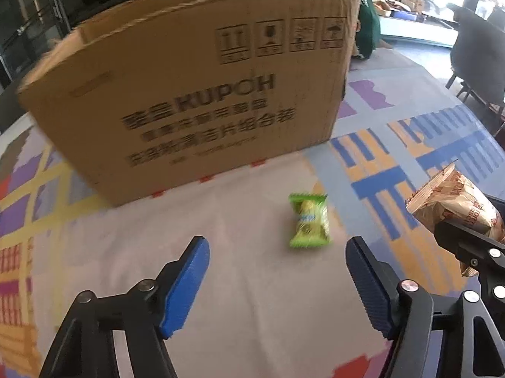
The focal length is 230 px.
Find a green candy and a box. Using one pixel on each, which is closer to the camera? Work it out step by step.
Green candy: pixel (309, 221), depth: about 16.9 cm
Box: pixel (189, 104), depth: about 13.6 cm
Compare the depths: 13.6 < 16.9
Answer: box
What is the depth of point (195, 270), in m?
0.092
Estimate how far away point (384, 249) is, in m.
0.167
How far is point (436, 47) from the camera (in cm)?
215.5
